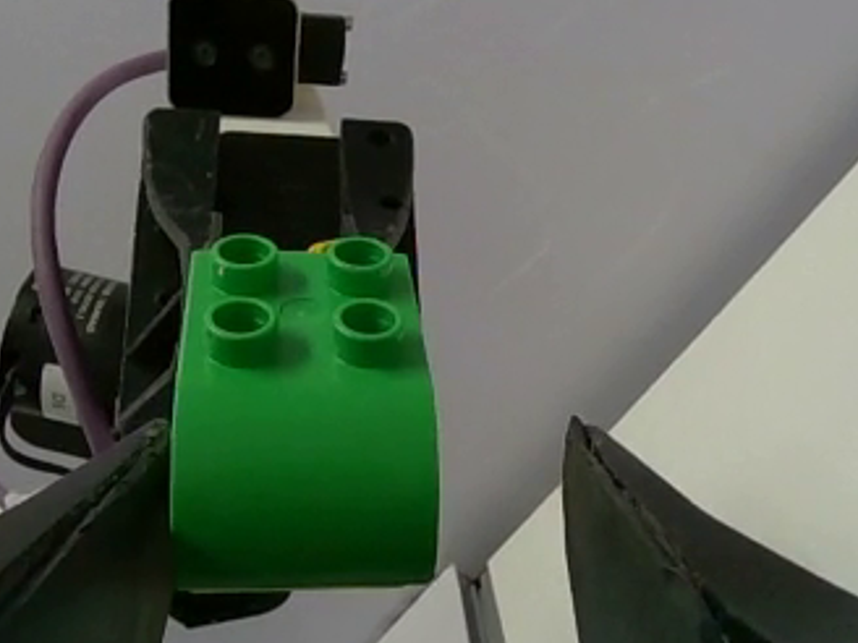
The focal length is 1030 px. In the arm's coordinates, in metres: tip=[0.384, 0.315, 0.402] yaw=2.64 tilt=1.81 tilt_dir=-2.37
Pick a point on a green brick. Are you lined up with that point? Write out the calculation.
Green brick: at (304, 461)
Spot straight below the gripper: (376, 445)
Gap right in the image ~ 0.008 m (measured in the arm's xy plane; from this camera angle, the point appears left of the landing spot)
Gap up in the image ~ -0.025 m
Image right, in the arm's axes = (cos(yaw), sin(yaw)) = (cos(2.64), sin(2.64)) = (-0.877, 0.481)
Image up, in the arm's axes = (-sin(yaw), cos(yaw)) = (-0.481, -0.877)
Move = gap right * image right + gap up * image up = 0.008 * (-0.877, 0.481) + (-0.025) * (-0.481, -0.877) = (0.005, 0.026) m
Target = tip + move = (0.384, 0.315) + (0.005, 0.026) = (0.389, 0.341) m
Distance to move = sqrt(0.005**2 + 0.026**2) = 0.026 m
Lined up (within 0.02 m)? 0.026 >= 0.02, so no
